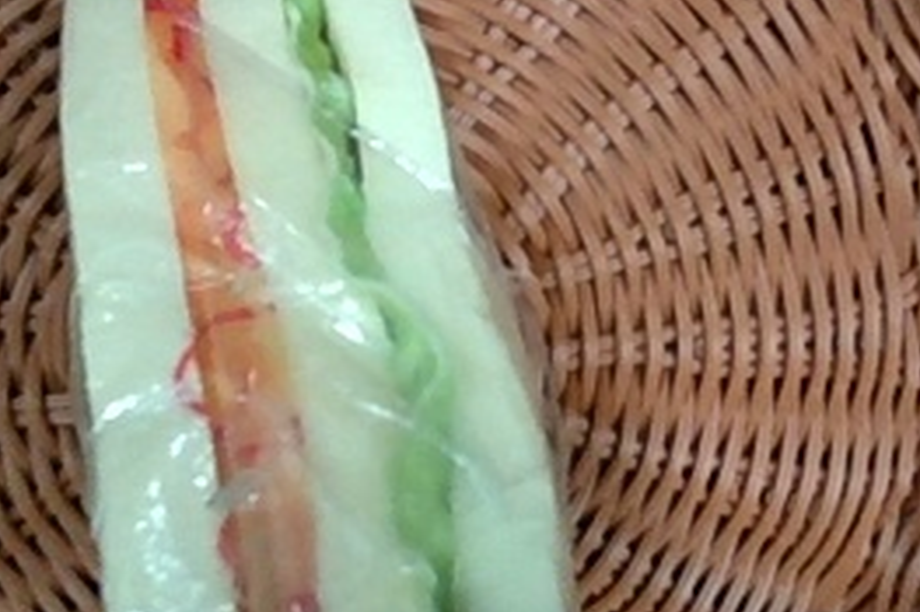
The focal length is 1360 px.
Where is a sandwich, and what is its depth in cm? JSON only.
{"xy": [334, 533], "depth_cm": 14.1}
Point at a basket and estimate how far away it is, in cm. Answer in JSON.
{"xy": [890, 113], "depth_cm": 23.4}
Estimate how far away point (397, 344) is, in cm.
15.9
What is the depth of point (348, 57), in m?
0.190
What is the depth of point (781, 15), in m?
0.229
